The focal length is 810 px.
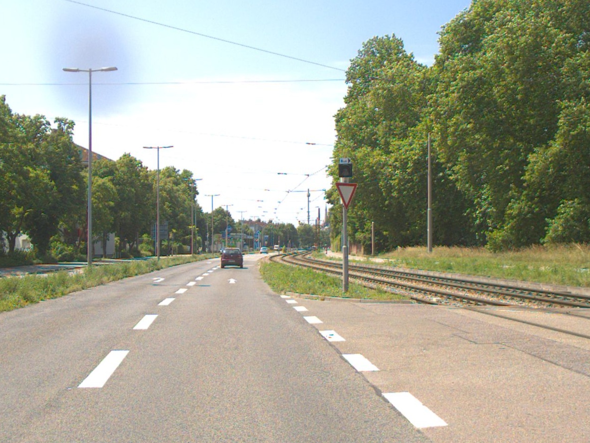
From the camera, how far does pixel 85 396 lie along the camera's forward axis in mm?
7994

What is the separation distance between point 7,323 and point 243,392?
960 centimetres

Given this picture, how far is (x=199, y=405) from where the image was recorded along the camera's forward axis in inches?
298

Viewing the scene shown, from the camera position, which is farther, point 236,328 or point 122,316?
point 122,316

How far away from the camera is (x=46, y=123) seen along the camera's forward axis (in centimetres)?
7582

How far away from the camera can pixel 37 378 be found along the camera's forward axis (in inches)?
364

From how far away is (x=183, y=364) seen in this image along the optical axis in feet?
33.8

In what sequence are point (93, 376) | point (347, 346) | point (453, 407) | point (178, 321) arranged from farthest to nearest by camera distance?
point (178, 321) > point (347, 346) > point (93, 376) > point (453, 407)

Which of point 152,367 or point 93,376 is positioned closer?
point 93,376

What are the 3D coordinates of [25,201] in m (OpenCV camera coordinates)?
(-21.50, -1.52, 63.34)

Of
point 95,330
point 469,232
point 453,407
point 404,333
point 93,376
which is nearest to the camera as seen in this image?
point 453,407

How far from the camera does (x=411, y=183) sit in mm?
79542

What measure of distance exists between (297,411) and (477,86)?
184 feet

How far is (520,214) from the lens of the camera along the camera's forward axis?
5862cm

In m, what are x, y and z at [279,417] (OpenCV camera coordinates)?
(-0.14, 1.65, 7.16)

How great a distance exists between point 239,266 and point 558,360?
50.1 metres

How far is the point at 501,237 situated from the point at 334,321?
5231 centimetres

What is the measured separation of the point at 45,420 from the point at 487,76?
58.1 m

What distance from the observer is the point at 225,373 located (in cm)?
959

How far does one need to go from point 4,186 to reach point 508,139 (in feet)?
128

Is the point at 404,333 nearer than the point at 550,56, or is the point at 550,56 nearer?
the point at 404,333

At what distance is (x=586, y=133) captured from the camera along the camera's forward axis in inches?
2077

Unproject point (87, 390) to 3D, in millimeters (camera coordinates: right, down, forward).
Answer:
(-2168, 1684, 8346)
